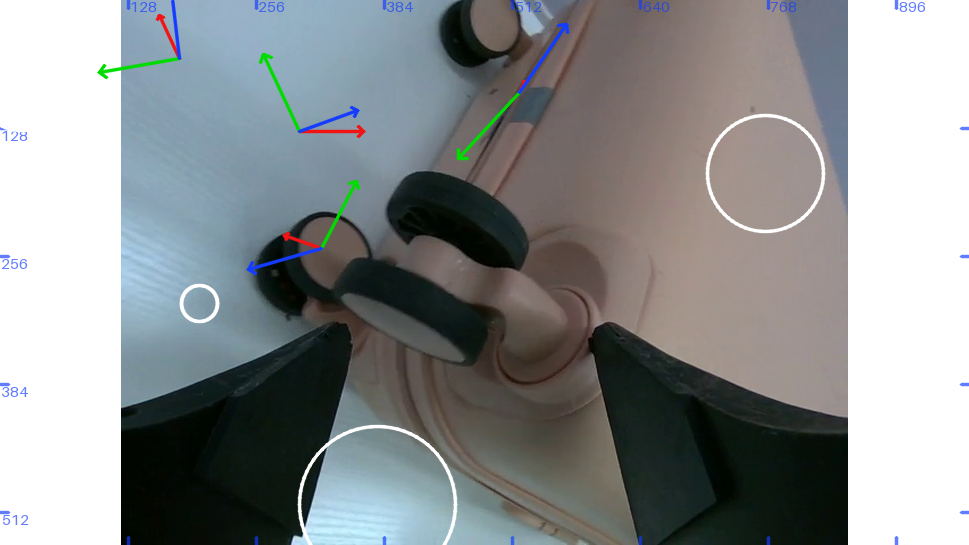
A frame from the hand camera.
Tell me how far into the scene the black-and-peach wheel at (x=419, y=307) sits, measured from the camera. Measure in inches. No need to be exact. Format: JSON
{"result_in": 5}
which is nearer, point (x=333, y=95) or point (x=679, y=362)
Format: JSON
{"result": "point (x=679, y=362)"}
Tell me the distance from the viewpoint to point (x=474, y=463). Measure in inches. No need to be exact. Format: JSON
{"result_in": 8}
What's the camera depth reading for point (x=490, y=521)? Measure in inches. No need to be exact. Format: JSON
{"result_in": 16}
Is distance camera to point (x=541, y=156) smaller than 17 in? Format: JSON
{"result": true}
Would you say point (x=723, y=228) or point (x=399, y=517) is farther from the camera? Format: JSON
{"result": "point (x=399, y=517)"}
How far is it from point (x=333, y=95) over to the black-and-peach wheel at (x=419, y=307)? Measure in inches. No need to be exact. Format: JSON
{"result_in": 10}
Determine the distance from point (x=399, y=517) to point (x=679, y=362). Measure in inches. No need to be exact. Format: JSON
{"result_in": 12}
